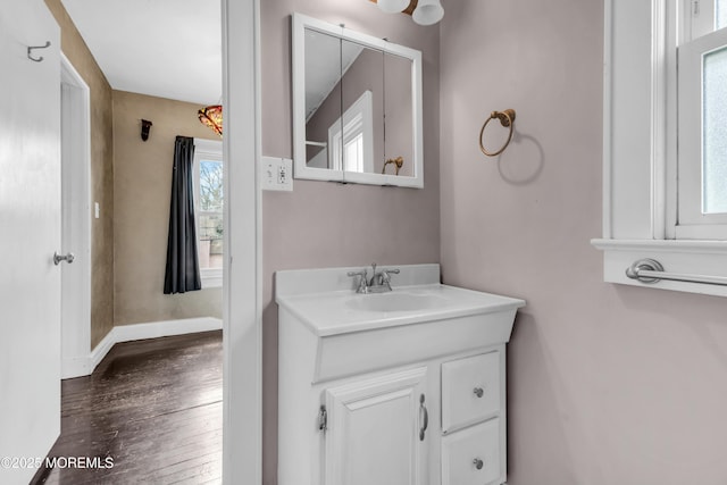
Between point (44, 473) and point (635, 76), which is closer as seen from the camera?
point (635, 76)

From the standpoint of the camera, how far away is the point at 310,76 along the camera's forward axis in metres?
1.34

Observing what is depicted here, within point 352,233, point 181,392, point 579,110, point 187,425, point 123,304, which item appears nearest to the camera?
point 579,110

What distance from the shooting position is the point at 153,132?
10.8 feet

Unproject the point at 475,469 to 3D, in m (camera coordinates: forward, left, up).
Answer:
(1.18, -0.39, -0.80)

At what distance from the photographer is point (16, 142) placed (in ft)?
3.93

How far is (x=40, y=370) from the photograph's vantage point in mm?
1392

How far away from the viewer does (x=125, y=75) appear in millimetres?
2877

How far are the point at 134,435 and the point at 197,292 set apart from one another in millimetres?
2004

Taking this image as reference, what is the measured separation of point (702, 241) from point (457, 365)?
0.72 m

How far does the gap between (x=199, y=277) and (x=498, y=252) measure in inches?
123

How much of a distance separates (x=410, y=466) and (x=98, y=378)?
2438 mm

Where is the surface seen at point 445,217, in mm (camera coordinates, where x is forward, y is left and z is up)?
(1608, -396, 120)

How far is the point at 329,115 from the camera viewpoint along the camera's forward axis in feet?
4.56

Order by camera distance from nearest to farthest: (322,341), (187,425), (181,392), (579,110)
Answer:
(322,341) < (579,110) < (187,425) < (181,392)

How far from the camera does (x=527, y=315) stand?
123 cm

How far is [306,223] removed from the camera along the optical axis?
4.41 ft

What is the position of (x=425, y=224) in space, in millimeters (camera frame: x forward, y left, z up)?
(1605, -297, 87)

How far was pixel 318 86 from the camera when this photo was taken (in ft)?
4.43

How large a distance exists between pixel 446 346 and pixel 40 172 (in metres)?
1.77

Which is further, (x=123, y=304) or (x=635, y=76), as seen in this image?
(x=123, y=304)

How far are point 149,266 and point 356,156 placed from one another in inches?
113
